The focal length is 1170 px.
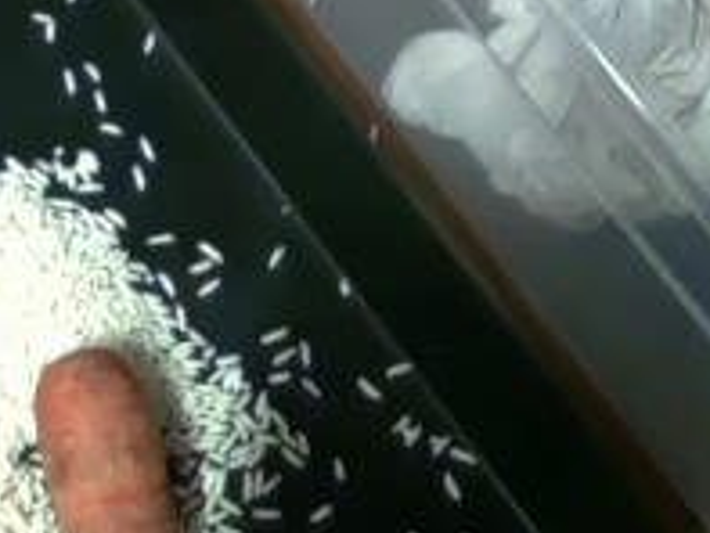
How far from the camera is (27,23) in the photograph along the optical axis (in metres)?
0.301

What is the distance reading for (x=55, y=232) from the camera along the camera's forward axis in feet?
0.941

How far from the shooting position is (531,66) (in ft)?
0.811

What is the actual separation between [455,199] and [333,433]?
0.226 ft

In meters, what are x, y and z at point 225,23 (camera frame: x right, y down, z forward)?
(-0.033, -0.060, 0.290)

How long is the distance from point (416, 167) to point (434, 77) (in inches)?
1.38

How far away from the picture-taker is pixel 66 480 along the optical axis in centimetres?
25.1

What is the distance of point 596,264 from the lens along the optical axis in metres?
0.277

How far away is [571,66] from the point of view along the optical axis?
0.238 meters

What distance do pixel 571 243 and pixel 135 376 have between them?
4.22 inches

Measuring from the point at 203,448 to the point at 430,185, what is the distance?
90mm

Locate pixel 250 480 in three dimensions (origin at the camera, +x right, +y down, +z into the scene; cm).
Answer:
(-2.6, 5.2, 28.3)

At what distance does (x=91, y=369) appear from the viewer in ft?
0.841

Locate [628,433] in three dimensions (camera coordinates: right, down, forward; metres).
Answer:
(0.068, 0.043, 0.313)

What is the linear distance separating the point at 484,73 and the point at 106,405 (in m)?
0.110

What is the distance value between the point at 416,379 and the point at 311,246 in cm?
4.3

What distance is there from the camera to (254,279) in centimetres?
29.8

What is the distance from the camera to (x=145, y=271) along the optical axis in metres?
0.290
